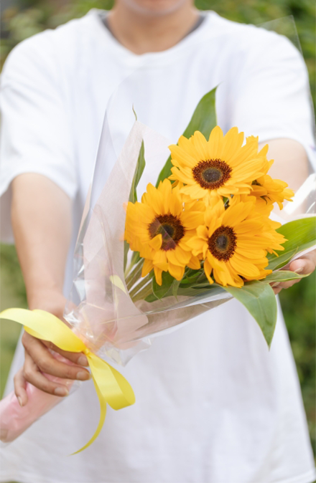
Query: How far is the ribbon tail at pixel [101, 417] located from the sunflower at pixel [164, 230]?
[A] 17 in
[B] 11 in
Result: [B] 11 in
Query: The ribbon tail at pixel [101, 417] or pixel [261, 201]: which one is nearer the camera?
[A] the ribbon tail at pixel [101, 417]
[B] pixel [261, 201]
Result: [B] pixel [261, 201]
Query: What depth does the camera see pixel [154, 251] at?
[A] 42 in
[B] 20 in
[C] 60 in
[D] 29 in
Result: [D] 29 in
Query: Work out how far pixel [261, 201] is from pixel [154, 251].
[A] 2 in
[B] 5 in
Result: [B] 5 in
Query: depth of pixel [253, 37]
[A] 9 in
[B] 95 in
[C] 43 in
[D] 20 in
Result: [C] 43 in
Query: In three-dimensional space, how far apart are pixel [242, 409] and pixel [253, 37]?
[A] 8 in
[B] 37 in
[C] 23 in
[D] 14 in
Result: [C] 23 in
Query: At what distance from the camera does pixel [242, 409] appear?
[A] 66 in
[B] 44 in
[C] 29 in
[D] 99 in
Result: [B] 44 in
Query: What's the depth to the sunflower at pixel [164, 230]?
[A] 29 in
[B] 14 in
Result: [A] 29 in
